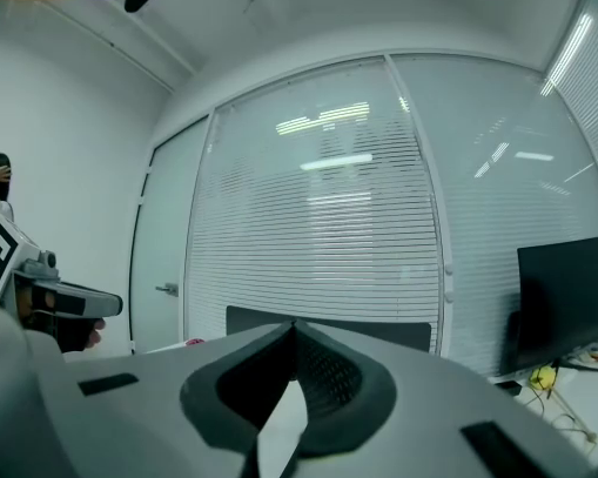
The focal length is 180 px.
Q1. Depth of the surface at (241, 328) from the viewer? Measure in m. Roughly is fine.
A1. 0.69 m

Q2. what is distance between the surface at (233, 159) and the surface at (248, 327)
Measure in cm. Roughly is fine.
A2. 87 cm

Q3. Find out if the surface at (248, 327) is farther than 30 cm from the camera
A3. Yes

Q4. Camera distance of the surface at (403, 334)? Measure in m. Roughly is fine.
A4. 0.48 m

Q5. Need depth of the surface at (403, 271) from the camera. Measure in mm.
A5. 550 mm

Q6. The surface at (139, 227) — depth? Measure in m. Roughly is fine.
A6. 1.25 m

